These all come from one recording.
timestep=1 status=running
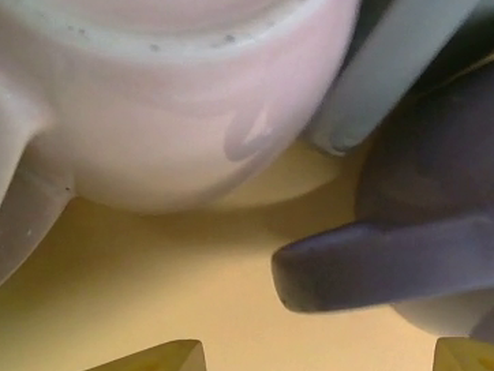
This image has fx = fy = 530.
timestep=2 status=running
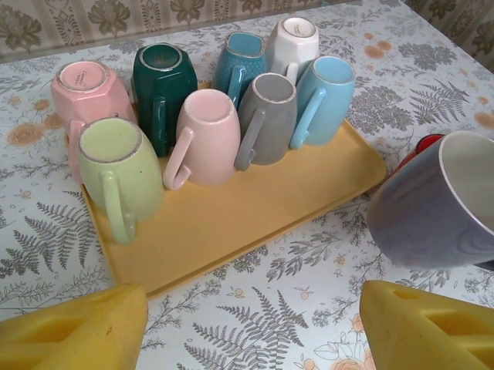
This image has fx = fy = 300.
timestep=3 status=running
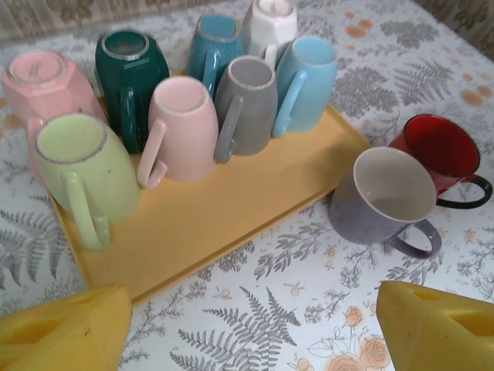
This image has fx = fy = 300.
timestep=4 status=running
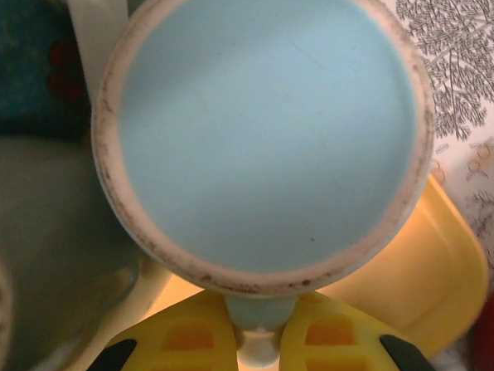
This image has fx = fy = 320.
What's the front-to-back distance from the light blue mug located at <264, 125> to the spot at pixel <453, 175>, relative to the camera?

4.4 inches.

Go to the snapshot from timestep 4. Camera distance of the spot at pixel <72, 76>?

4.7 inches.

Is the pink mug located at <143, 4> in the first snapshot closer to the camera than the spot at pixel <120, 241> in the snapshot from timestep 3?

Yes.

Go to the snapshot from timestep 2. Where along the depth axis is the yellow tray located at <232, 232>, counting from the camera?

14.1 inches.

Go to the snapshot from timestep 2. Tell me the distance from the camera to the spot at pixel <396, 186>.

9.5 inches.

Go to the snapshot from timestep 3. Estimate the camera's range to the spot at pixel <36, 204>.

12.9 inches.

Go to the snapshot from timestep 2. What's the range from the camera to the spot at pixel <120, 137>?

11.2 inches.

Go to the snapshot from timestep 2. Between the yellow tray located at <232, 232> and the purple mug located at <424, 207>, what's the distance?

8.3 inches.

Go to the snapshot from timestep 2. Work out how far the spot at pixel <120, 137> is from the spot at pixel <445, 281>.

15.9 inches.

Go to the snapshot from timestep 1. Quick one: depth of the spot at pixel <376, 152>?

6.5 inches.

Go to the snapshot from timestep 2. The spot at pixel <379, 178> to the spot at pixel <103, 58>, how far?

18.5 inches.

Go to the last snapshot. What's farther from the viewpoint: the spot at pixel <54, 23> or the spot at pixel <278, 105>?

The spot at pixel <54, 23>.

